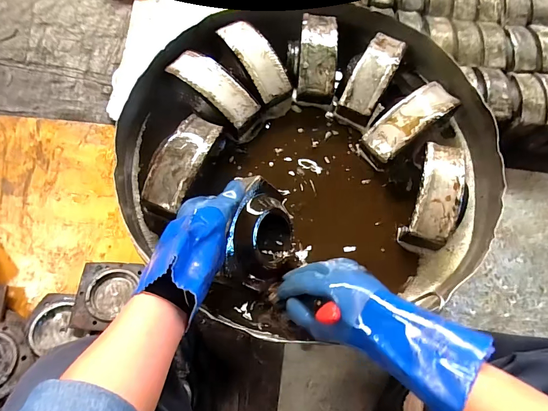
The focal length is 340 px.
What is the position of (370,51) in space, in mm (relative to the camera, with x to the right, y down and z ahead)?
(166, -264, 581)

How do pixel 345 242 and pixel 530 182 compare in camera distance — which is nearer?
pixel 345 242

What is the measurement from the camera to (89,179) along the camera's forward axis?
3.146 ft

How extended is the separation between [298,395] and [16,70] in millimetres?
1284

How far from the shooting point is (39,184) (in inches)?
38.37

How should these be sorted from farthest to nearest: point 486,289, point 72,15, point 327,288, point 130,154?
point 72,15, point 486,289, point 130,154, point 327,288

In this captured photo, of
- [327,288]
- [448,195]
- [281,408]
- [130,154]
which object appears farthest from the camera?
[281,408]

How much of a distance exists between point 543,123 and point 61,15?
1525 millimetres

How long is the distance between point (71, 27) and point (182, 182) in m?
1.040

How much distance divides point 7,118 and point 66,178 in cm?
30.6

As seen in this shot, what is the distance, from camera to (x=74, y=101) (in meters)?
1.063

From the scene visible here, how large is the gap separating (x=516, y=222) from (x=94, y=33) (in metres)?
1.415

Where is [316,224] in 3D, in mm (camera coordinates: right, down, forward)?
(69, 31, 548)

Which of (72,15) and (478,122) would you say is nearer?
(478,122)

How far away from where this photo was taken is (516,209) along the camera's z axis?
0.905m

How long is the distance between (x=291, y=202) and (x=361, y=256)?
0.460 feet

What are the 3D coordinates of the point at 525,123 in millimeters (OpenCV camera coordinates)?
(631, -206, 848)

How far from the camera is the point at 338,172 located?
0.577 metres

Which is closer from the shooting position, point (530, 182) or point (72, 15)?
point (530, 182)

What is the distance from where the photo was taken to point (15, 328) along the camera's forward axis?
0.754 meters

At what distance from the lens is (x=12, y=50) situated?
1.130 meters

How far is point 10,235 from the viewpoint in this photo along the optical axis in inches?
38.06

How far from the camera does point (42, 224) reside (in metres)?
0.935
